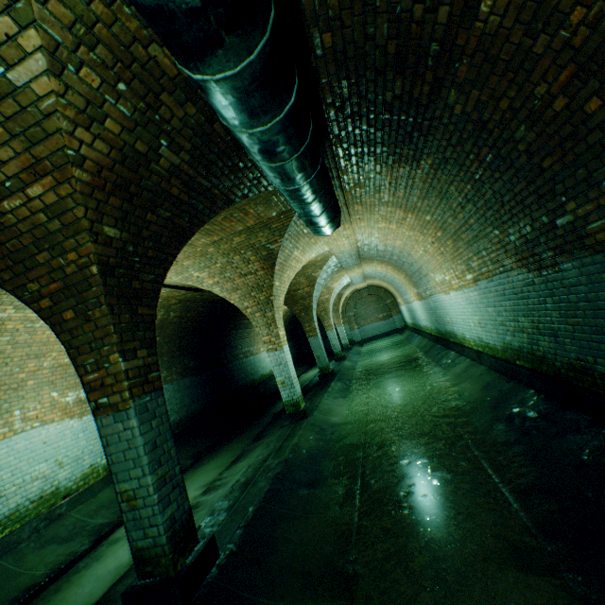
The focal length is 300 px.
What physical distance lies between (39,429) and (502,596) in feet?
27.4

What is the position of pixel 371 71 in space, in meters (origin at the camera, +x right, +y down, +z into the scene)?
(0.69, -2.29, 3.00)

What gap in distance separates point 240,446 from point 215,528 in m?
5.14

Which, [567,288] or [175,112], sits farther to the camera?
[567,288]

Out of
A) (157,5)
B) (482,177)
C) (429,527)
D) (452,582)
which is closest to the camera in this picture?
(157,5)

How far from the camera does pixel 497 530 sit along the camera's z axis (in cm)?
299

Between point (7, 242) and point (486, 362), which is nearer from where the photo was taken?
point (7, 242)

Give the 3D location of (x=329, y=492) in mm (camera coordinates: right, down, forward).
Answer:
(391, 2762, 4387)

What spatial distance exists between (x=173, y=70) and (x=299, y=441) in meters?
5.99

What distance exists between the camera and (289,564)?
10.4 feet

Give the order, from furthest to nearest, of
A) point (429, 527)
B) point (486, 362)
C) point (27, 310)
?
point (486, 362) > point (27, 310) > point (429, 527)

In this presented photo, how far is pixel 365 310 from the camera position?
27.1 metres

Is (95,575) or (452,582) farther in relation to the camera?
(95,575)

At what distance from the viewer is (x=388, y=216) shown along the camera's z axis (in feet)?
23.8

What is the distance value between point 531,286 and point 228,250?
5.47 m

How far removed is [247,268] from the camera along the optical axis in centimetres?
720

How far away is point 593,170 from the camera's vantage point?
247cm

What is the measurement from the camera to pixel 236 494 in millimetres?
4562

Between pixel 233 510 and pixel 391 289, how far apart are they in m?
20.3

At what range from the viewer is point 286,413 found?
25.2 feet

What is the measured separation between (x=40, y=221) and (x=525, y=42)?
13.4 ft

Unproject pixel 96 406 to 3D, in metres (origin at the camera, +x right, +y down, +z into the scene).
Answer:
(-2.05, 1.04, 3.01)

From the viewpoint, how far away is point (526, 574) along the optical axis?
2482 mm
